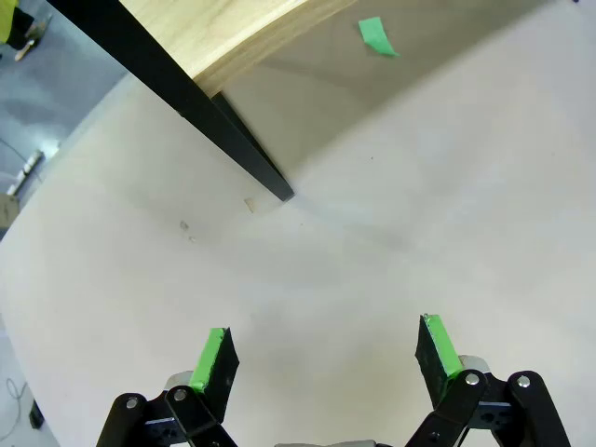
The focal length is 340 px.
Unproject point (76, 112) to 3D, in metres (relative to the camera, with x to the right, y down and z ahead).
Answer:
(-1.213, -0.632, 1.462)

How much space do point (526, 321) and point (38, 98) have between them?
243.0 cm

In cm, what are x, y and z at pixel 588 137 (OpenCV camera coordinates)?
(25.0, -8.1, 21.1)

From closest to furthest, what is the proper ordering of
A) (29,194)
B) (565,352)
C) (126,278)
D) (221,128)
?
(221,128)
(565,352)
(126,278)
(29,194)

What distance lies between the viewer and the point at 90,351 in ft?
0.89

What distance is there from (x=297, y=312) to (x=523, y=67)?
285mm

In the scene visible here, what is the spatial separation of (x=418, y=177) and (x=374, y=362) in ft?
0.45

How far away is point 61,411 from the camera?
0.27 meters

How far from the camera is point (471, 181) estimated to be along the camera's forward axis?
229 mm

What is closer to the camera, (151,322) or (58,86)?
(151,322)

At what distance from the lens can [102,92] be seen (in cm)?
143.4

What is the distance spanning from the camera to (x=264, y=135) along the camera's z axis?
26.4 centimetres

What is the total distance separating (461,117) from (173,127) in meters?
0.24

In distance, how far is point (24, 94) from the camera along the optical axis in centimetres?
148.6

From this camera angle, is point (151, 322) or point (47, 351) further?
point (47, 351)

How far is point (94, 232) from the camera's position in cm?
28.6

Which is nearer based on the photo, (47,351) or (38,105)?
(47,351)

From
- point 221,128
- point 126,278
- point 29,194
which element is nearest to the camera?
point 221,128

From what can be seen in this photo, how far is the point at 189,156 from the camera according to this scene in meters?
0.27

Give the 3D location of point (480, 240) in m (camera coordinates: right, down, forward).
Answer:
(0.129, 0.008, 0.223)

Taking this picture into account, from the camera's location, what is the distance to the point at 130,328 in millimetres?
266

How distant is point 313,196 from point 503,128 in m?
0.16

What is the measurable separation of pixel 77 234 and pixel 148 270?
102 millimetres
